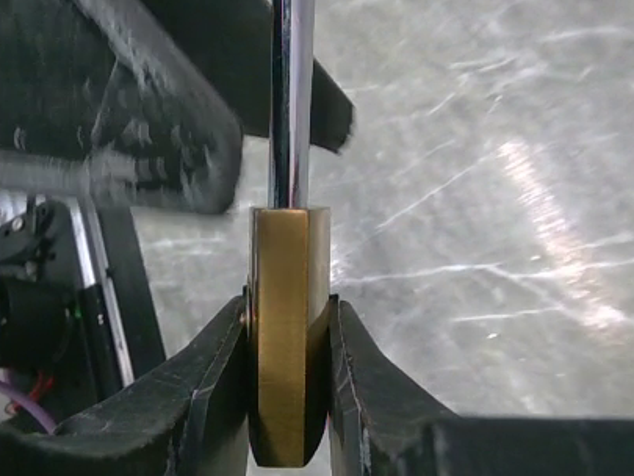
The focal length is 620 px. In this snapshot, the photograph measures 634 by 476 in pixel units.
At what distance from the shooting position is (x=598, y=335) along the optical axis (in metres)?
0.32

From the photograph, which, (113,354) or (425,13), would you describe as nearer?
(425,13)

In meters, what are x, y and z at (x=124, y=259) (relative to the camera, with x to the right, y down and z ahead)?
(-0.143, 0.016, 0.456)

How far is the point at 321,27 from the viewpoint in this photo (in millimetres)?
437

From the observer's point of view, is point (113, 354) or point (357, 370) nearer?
point (357, 370)

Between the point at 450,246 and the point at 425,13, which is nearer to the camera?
the point at 450,246

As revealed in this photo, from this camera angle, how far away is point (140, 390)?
0.09 meters

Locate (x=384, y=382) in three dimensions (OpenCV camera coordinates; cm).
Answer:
(1.0, 2.1, 9.1)

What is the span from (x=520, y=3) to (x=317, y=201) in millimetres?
179

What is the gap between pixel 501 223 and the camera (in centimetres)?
35.6

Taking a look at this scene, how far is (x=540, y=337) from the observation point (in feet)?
1.09

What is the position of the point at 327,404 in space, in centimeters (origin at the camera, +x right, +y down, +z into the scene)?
(0.1, 2.2, 8.3)

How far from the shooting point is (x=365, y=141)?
0.40m

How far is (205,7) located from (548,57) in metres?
0.28

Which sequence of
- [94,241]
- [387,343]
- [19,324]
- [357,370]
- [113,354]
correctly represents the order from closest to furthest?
[357,370]
[387,343]
[19,324]
[113,354]
[94,241]

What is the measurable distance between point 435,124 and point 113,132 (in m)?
0.34

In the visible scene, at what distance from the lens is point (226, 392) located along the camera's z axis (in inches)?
3.42

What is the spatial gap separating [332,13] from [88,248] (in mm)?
251

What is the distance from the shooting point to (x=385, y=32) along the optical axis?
0.42 meters

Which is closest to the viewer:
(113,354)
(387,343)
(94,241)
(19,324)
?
(387,343)

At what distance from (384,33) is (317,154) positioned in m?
0.09

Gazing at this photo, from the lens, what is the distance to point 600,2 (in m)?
0.37

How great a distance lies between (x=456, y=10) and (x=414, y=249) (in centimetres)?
16.2
